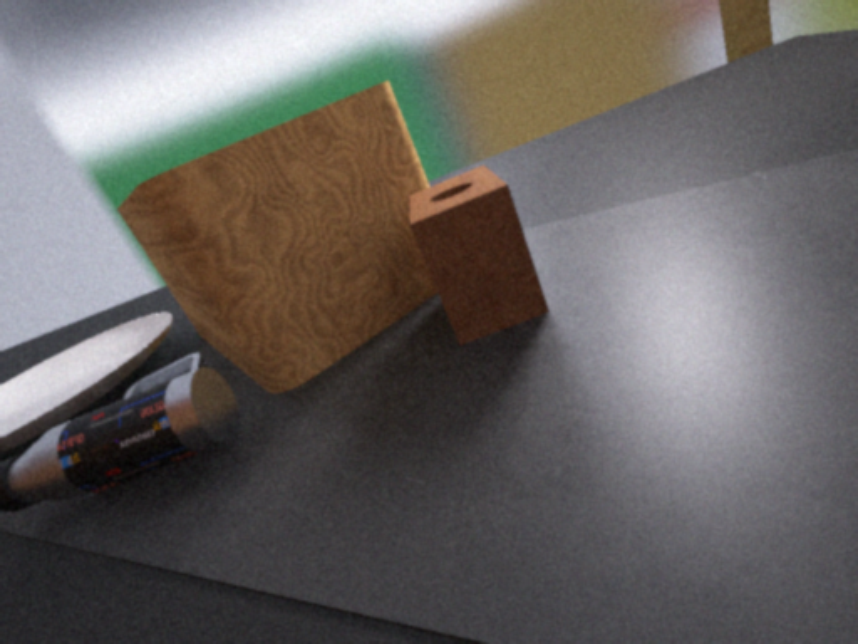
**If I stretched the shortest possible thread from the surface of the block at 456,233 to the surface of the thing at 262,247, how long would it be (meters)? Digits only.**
0.013

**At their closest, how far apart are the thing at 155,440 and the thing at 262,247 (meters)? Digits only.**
0.020

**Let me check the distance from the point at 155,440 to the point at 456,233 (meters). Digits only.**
0.190

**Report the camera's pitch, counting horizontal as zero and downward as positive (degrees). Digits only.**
23

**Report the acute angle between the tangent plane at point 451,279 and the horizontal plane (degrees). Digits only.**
90

